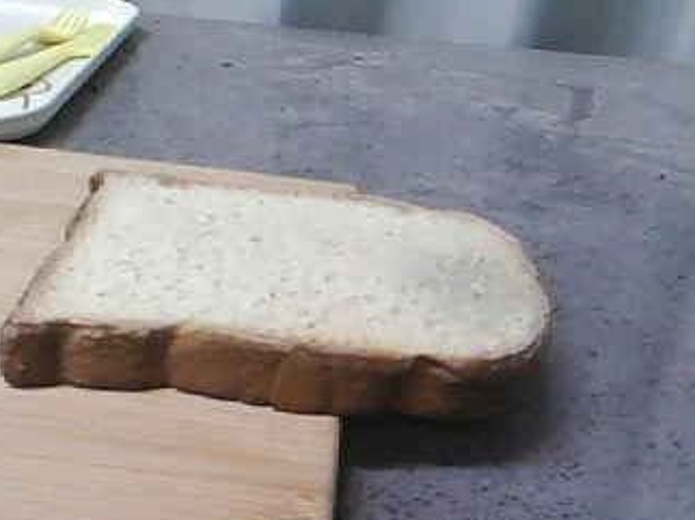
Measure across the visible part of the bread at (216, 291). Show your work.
Physical size: about 13.6 cm
Endpoints: (36, 276), (550, 321)
Size in pixels = sqrt((550 - 36)^2 + (321 - 276)^2) = 516 px
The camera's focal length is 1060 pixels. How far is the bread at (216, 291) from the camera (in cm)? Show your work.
Distance = focal length * physical size / size in pixels = 1060 * 13.6 / 516 = 27.9 cm
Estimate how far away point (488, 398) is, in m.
0.267
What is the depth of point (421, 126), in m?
0.538
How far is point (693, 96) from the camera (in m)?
0.629
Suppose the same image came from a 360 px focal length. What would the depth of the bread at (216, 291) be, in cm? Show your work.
Distance = focal length * physical size / size in pixels = 360 * 13.6 / 516 = 9.5 cm
